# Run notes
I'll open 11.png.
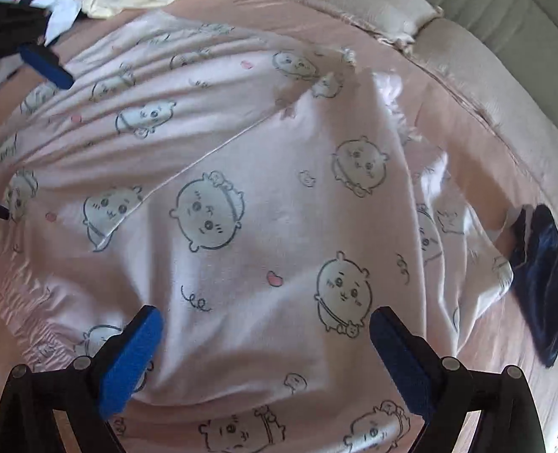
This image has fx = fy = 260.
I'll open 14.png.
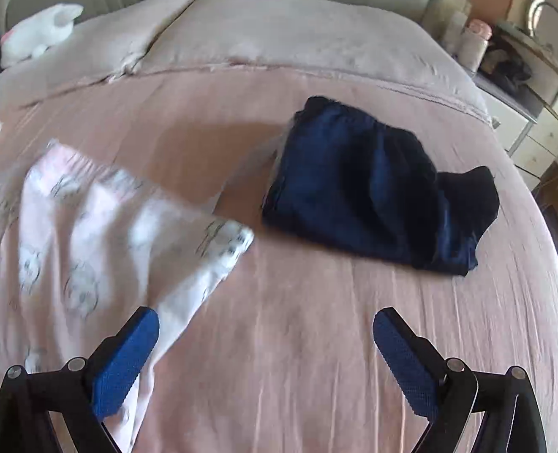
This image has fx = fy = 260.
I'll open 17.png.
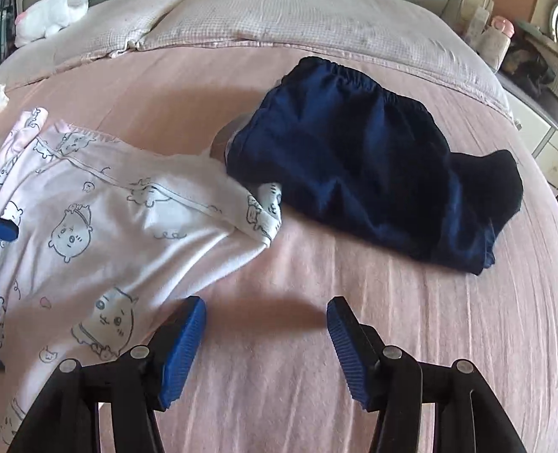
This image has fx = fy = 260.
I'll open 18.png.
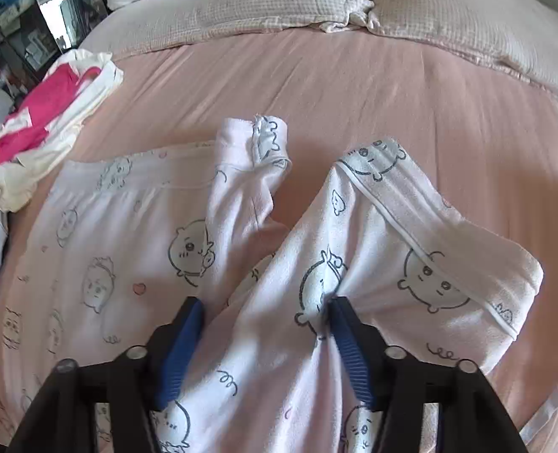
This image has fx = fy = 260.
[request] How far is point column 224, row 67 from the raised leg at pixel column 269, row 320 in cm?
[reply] 24.8 centimeters
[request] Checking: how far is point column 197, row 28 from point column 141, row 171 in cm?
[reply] 25.3 centimeters
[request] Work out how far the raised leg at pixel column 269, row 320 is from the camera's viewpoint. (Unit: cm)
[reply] 10.1 centimeters
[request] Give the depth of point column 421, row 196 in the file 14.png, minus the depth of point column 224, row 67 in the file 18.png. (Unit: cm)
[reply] -5.0 centimeters
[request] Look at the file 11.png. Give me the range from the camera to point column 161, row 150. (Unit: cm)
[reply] 17.9 centimeters
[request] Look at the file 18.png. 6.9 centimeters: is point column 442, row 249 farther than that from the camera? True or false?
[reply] true
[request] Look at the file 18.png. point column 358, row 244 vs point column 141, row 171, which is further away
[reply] point column 141, row 171
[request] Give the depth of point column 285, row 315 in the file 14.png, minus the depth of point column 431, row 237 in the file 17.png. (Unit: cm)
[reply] 2.2 centimeters
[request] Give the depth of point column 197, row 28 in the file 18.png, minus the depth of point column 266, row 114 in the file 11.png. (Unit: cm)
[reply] 5.9 centimeters
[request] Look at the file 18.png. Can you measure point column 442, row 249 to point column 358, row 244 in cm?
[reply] 4.4 centimeters
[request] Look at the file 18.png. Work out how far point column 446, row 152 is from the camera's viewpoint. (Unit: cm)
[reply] 14.8 centimeters
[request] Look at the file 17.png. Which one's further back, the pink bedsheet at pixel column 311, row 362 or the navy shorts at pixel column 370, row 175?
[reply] the navy shorts
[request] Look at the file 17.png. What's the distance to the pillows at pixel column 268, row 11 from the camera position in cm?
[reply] 31.2 centimeters
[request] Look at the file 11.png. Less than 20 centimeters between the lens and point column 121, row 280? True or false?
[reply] true
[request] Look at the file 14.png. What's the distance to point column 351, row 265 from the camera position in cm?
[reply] 18.1 centimeters
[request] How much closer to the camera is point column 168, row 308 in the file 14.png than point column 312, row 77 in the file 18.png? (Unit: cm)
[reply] 5.1 centimeters
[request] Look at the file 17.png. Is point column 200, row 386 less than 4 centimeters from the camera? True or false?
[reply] false
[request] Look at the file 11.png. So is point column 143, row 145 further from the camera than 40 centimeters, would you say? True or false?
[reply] false
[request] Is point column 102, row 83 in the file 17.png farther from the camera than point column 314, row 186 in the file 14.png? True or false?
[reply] true
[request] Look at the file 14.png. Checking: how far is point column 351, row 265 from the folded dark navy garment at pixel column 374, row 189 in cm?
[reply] 5.7 centimeters
